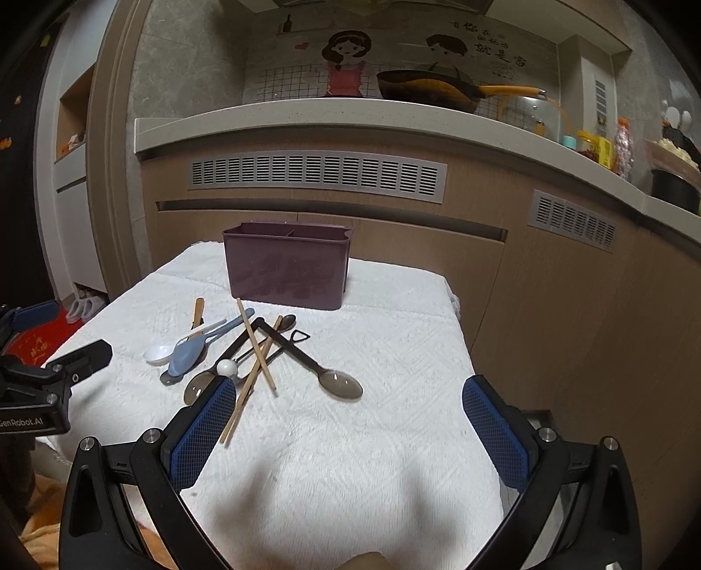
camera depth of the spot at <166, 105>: 529 millimetres
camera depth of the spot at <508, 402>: 685 millimetres
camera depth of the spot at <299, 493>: 165 millimetres
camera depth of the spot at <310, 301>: 388 millimetres
